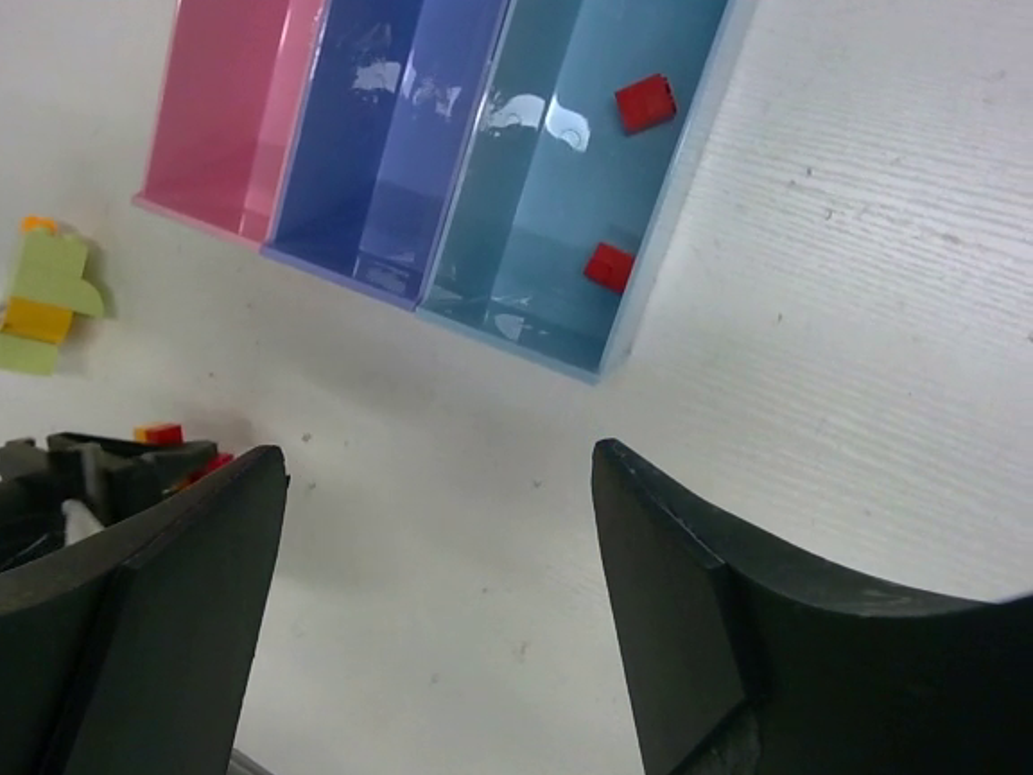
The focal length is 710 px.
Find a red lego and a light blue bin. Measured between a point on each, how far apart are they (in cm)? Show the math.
Red lego: at (644, 101), depth ≈ 28.3 cm
Light blue bin: at (612, 6), depth ≈ 29.7 cm
Gap in the image plane ≈ 4.7 cm
Depth gap = 29.7 - 28.3 = 1.4 cm
Distance = √(gap in the image plane² + depth gap²) = √(4.7² + 1.4²) = 4.9 cm
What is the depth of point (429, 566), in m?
0.36
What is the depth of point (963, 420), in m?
0.27
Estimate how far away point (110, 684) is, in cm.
7.6
